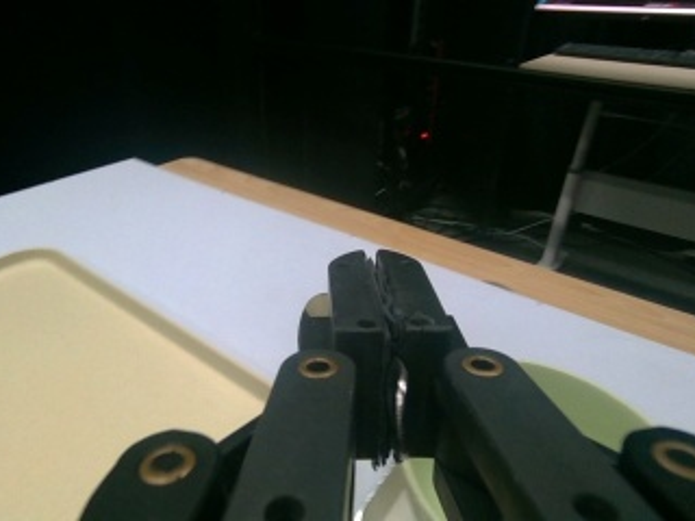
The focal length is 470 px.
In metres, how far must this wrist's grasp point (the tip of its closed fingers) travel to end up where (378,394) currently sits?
0.038

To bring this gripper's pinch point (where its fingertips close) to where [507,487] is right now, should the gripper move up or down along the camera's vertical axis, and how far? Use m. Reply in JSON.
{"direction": "down", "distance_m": 0.018}

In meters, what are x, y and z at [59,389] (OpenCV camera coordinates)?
(-0.191, 0.086, 0.305)

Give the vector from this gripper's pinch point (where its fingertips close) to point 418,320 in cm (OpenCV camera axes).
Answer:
(0.7, 0.4, -3.2)

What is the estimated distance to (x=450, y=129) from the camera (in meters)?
1.956

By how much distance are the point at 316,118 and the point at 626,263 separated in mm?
1282

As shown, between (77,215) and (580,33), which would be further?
(580,33)

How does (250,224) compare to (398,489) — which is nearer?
(398,489)

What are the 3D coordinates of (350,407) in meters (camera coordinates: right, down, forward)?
(0.000, 0.019, 0.063)

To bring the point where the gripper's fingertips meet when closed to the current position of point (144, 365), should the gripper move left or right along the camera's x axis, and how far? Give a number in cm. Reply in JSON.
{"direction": "left", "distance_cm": 14.8}

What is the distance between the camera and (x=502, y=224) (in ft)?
6.484

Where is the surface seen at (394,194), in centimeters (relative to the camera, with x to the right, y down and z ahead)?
(18.9, -27.1, 194.0)

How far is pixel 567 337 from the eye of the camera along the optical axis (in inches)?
15.10

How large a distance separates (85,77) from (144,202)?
0.756 metres

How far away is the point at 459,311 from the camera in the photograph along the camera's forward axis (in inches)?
15.97

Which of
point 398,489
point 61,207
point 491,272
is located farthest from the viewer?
point 61,207

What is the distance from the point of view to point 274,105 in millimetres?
1593

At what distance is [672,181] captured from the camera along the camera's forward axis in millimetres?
1544

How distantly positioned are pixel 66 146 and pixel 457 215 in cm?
149.8

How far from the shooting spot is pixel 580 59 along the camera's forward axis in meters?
1.224

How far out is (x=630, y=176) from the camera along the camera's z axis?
1574 mm

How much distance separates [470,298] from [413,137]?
169.7 cm

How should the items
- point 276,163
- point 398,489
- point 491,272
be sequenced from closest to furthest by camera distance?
point 398,489 < point 491,272 < point 276,163

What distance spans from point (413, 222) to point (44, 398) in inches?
70.67

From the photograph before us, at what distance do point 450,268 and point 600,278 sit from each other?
4.719ft

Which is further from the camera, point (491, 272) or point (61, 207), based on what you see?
point (61, 207)

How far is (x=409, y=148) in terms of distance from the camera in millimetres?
2001
